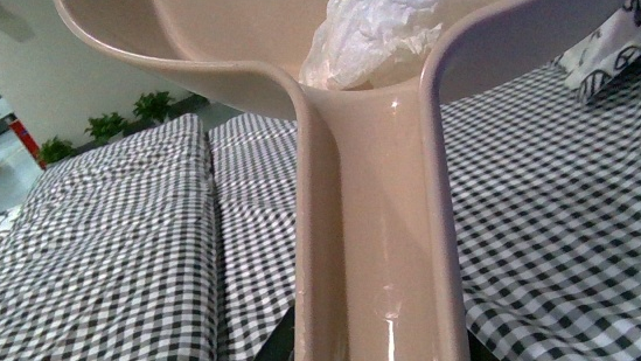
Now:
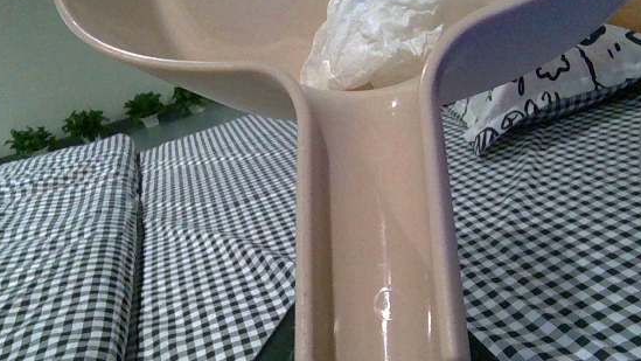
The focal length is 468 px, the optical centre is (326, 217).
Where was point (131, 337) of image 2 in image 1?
[220, 327]
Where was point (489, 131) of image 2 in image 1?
[599, 74]
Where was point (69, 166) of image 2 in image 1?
[143, 150]
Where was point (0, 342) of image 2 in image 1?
[96, 339]
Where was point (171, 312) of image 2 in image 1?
[257, 299]
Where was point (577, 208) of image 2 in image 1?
out of view
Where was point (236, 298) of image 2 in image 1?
hidden
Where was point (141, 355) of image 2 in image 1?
[232, 347]
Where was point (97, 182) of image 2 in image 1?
[171, 165]
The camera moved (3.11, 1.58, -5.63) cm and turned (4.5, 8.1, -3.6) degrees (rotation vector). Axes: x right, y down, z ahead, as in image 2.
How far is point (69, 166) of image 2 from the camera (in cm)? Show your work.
Match in image 1: (143, 150)
Lens distortion: small
Without the rotation = (143, 150) rotated by (-4.5, -8.1, 3.6) degrees = (68, 170)
Disparity in y = 170 - 166 = 4 px, too small to triangulate
Depth by eye ~ 132.3 cm
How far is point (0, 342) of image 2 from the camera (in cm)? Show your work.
Match in image 1: (96, 339)
Lens distortion: small
Without the rotation = (96, 339) rotated by (-4.5, -8.1, 3.6) degrees = (-10, 373)
Disparity in y = 373 - 342 = 31 px
Pixels from centre = 373 - 217 = 156 px
Depth = (focal length * move down - pixels from centre * move ahead) / disparity = (468 * 1.58 - 156 * (-5.63)) / 31 = (739.44 - (-878.28)) / 31 = 1617.72 / 31 = 52.2 cm
